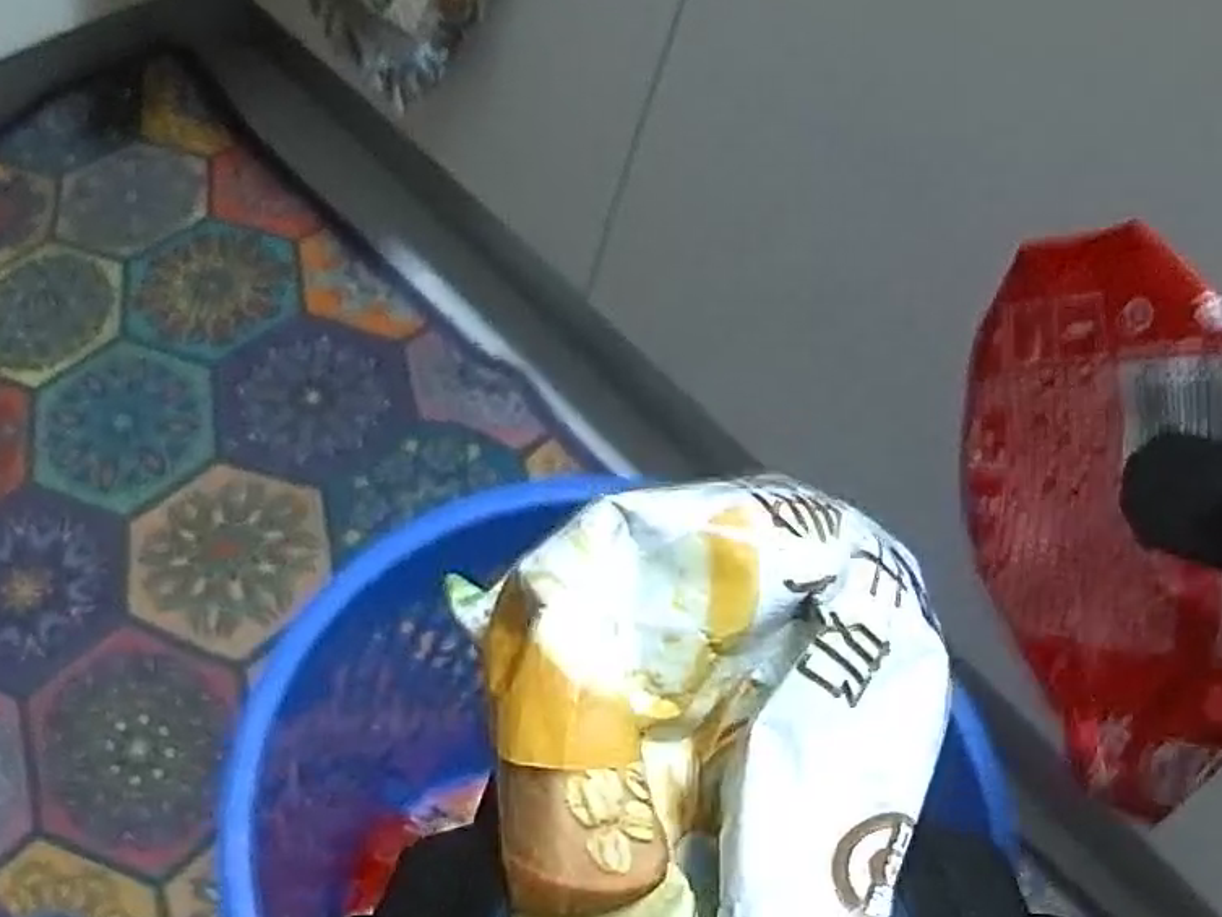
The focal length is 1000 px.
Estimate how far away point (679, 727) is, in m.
0.094
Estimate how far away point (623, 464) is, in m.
0.645
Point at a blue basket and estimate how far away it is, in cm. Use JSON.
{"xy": [255, 723], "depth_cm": 26.5}
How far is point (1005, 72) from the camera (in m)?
0.344
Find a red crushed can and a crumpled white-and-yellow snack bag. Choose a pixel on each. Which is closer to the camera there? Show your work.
Red crushed can: at (1099, 560), depth ≈ 16.9 cm
Crumpled white-and-yellow snack bag: at (709, 723), depth ≈ 9.5 cm
Comparison: 9.5 < 16.9
Answer: crumpled white-and-yellow snack bag
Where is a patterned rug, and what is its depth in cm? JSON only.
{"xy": [93, 398], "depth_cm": 56.1}
